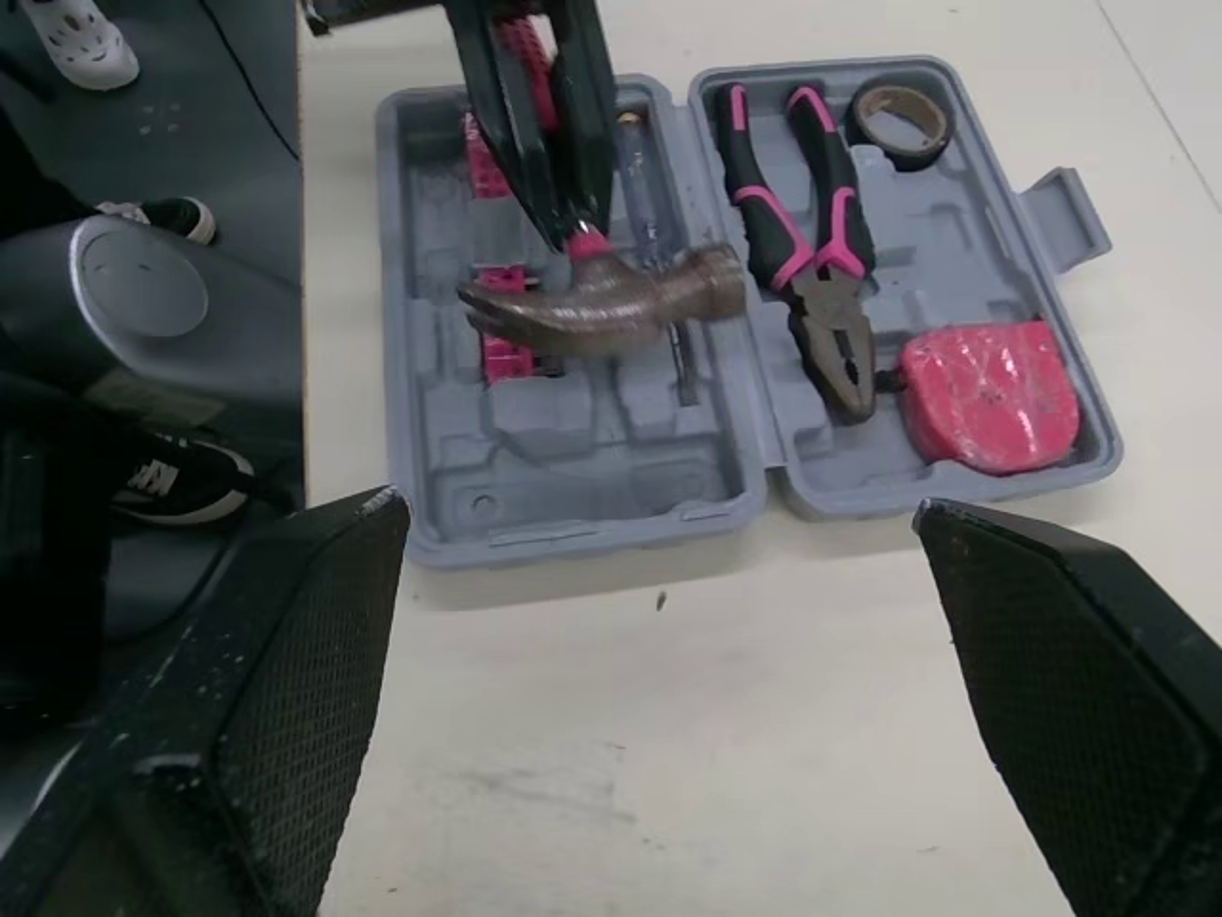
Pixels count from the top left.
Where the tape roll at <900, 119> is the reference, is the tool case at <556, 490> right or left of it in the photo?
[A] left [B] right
A
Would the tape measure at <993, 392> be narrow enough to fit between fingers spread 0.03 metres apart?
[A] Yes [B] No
B
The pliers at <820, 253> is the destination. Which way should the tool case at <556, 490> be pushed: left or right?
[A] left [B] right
B
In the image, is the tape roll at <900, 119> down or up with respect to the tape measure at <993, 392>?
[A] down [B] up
B
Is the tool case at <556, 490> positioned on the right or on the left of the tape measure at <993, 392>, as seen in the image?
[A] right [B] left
B
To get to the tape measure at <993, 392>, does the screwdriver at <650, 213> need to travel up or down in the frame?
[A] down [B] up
A
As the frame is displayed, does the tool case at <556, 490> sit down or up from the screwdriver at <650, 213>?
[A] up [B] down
B
